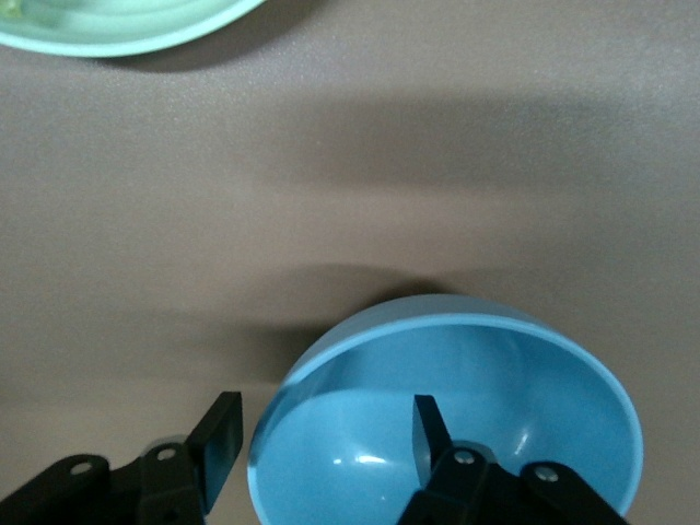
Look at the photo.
<question>Which is nearer the fingertip pads, the green bowl @ (71, 27) or the blue bowl @ (516, 388)?</question>
<answer>the blue bowl</answer>
